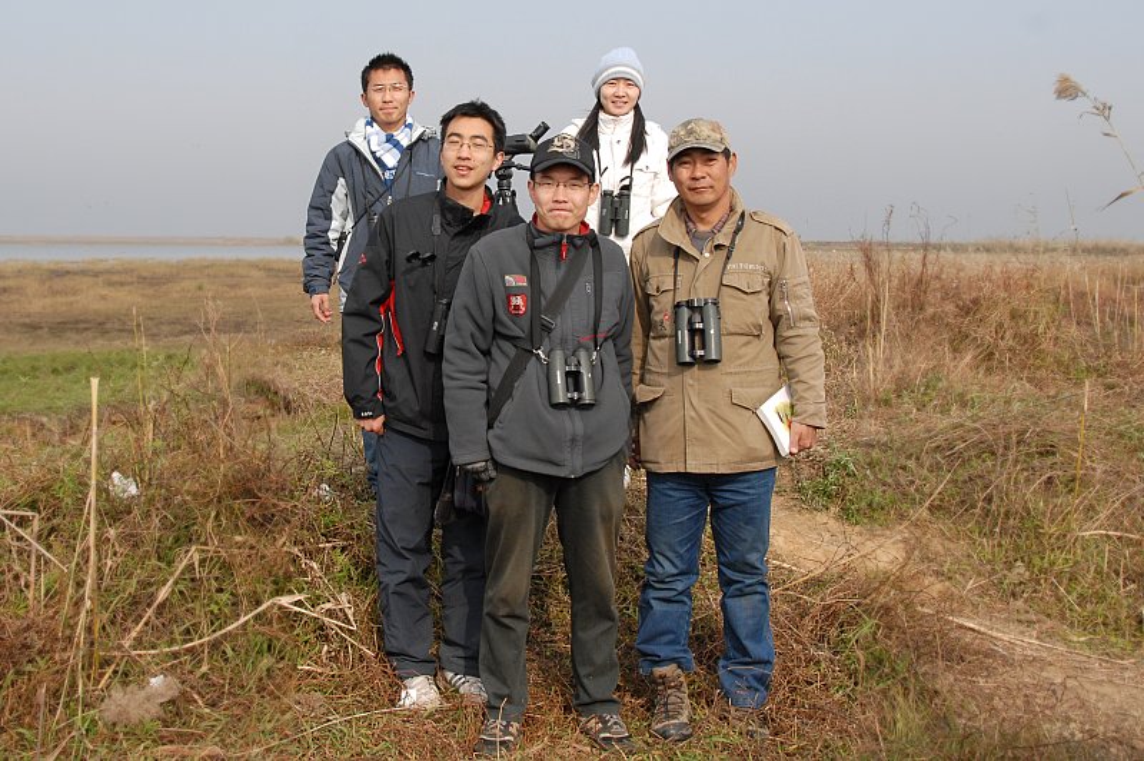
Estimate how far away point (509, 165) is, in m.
3.846
